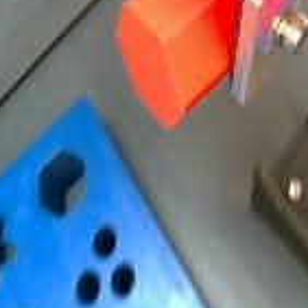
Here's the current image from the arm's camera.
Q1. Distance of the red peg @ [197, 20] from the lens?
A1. 11.8 cm

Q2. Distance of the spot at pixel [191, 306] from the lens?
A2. 24.2 cm

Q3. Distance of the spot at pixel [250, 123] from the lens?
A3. 32.1 cm

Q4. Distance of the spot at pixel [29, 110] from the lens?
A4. 38.0 cm

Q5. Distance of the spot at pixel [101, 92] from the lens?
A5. 36.7 cm

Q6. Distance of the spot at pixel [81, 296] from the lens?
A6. 26.8 cm

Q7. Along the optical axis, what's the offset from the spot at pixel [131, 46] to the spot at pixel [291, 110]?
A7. 18.2 cm

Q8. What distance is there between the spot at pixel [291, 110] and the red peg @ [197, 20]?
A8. 22.8 cm

